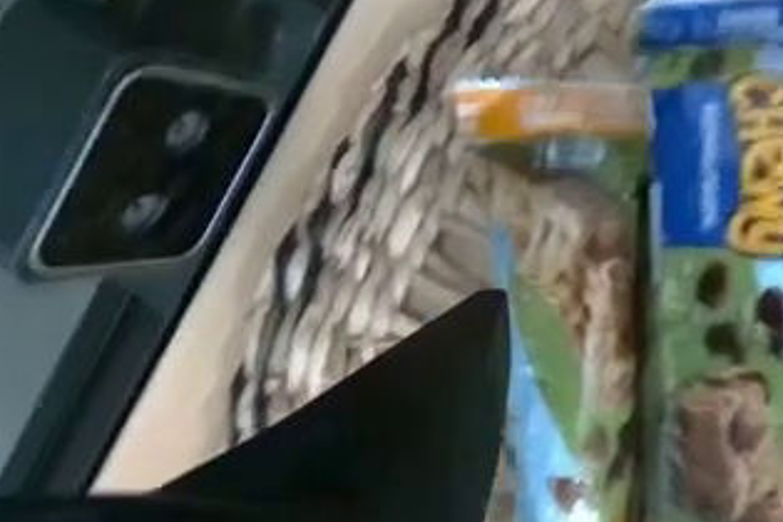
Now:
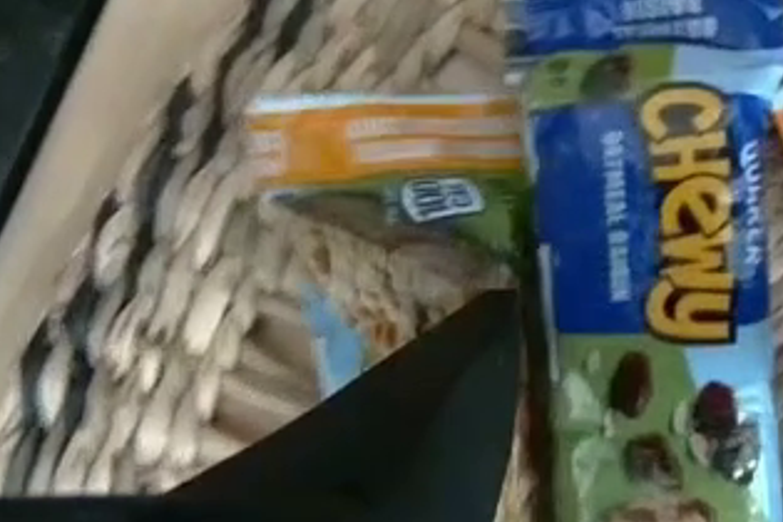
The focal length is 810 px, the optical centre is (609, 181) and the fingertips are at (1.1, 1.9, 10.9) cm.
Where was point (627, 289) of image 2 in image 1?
[714, 216]
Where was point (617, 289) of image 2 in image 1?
[706, 216]
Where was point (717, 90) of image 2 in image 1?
out of view
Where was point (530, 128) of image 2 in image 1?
[650, 100]
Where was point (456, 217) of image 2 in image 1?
[590, 163]
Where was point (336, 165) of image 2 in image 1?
[506, 127]
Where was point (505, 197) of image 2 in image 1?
[628, 150]
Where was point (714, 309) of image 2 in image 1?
[777, 233]
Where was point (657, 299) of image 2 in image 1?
[735, 224]
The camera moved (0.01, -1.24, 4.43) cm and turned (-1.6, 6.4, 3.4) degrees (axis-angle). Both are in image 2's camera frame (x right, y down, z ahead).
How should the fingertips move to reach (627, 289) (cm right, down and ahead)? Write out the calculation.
Match in image 1: (714, 216)
Lens distortion: small
With the camera's turn undone = (714, 216) rotated by (1.6, -6.4, -3.4) degrees = (624, 190)
Parallax in y = 190 - 289 = -99 px
Pixels from centre = 190 - 181 = 9 px
Depth = (focal length × move down - pixels from centre × move ahead) / parallax = (810 × (-1.24) - 9 × 4.43) / (-99) = (-1004.4 - 39.87) / (-99) = -1044.27 / (-99) = 10.5 cm
Right of the camera = (x - centre x) × depth / focal length = (627 - 609) × 10.5 / 810 = 0.2 cm
Down from the camera = (y - centre y) × depth / focal length = (289 - 181) × 10.5 / 810 = 1.4 cm
Offset = (right, down, depth) - fingertips = (0.2, 1.4, 10.5) - (1.1, 1.9, 10.9) = (-0.9, -0.5, -0.4) cm
Between the fingers? yes
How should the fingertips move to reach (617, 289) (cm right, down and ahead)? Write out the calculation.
Match in image 1: (706, 216)
Lens distortion: small
With the camera's turn undone = (706, 216) rotated by (1.6, -6.4, -3.4) degrees = (616, 190)
Parallax in y = 190 - 289 = -99 px
Pixels from centre = 190 - 181 = 9 px
Depth = (focal length × move down - pixels from centre × move ahead) / parallax = (810 × (-1.24) - 9 × 4.43) / (-99) = (-1004.4 - 39.87) / (-99) = -1044.27 / (-99) = 10.5 cm
Right of the camera = (x - centre x) × depth / focal length = (617 - 609) × 10.5 / 810 = 0.1 cm
Down from the camera = (y - centre y) × depth / focal length = (289 - 181) × 10.5 / 810 = 1.4 cm
Offset = (right, down, depth) - fingertips = (0.1, 1.4, 10.5) - (1.1, 1.9, 10.9) = (-1.0, -0.5, -0.4) cm
Between the fingers? yes
